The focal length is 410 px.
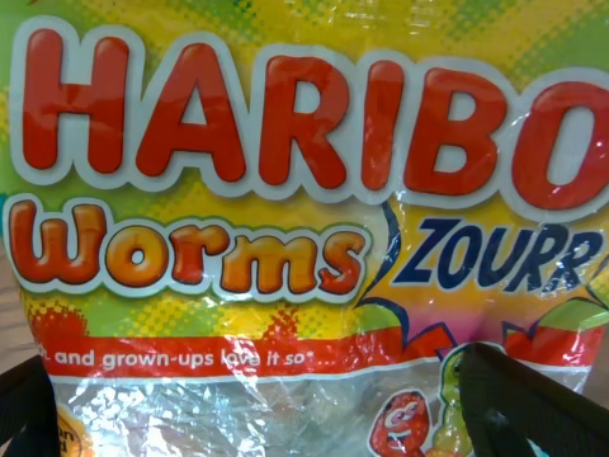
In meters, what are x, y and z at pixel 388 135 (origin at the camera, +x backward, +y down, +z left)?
(-0.072, -0.016, -0.014)

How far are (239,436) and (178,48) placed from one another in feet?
0.247

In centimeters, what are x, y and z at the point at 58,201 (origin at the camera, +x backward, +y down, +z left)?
(-6.8, -0.5, 4.3)

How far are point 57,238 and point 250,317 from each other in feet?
0.124

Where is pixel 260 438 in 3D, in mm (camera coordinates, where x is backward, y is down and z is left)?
(-86, 44, 9)

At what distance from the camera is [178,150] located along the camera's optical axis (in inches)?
2.73

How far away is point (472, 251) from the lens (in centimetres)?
8.1

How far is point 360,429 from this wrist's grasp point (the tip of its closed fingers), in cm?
2.4

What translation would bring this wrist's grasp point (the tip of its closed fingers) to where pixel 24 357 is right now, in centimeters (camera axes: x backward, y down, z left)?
(-2.3, 0.5, 7.6)

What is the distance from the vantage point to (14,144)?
66 mm

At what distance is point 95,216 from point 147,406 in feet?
0.127

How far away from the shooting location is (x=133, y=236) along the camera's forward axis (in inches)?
2.78

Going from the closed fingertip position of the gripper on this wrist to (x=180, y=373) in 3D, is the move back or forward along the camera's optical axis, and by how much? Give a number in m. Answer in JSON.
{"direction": "back", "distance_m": 0.017}

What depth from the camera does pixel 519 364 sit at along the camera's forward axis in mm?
84

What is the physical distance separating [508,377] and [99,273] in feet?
0.255

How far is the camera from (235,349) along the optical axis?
0.257ft

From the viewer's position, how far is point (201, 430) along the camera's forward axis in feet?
0.269

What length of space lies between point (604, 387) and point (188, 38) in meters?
0.130

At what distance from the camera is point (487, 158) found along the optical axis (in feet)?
0.246

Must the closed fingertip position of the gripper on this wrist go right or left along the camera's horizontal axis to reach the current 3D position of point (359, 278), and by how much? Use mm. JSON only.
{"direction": "right", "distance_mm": 20}

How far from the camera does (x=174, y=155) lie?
2.73 inches
